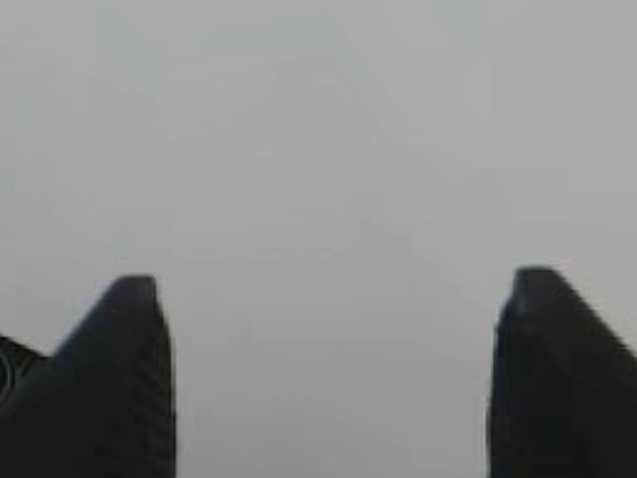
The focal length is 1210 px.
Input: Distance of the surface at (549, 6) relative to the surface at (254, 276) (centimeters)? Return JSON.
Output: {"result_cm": 13.4}
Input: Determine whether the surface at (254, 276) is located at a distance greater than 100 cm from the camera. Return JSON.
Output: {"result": false}
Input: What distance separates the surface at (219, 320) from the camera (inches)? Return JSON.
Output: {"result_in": 15.6}
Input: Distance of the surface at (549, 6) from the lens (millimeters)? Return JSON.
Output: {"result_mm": 404}
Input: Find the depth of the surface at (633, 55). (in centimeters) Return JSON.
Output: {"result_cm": 40.2}
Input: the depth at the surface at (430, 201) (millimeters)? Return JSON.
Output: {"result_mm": 398}
